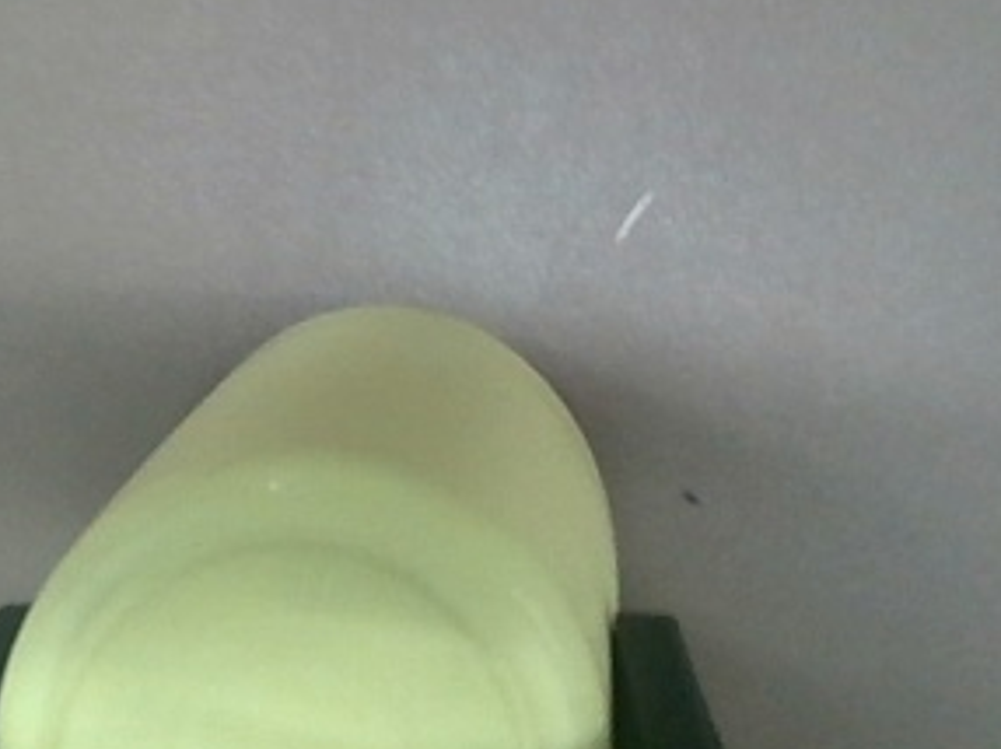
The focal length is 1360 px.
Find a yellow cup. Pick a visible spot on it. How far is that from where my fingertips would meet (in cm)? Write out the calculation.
Where the fingertips would meet: pixel (346, 680), depth ~ 16.4 cm
Yellow cup: pixel (299, 743), depth ~ 12.3 cm
Ahead = object depth - fingertip depth = 12.3 - 16.4 = -4.1 cm
Right of the fingertips ~ -0.2 cm
Down from the fingertips ~ -0.9 cm
Straight-line distance = sqrt(ahead**2 + right**2 + down**2) = sqrt((-4.1)**2 + (-0.2)**2 + (-0.9)**2) = 4.2 cm
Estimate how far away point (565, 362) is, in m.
0.217
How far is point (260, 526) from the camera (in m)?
0.123
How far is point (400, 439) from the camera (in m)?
0.140
